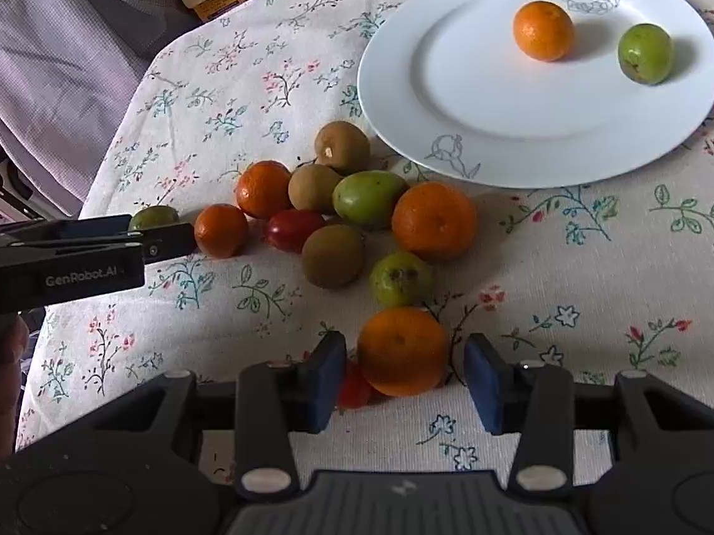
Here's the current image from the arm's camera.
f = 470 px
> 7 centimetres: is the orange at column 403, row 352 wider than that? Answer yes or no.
No
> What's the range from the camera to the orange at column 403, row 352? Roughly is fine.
I'd estimate 15 centimetres.
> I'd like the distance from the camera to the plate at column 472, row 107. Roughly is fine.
Roughly 23 centimetres.
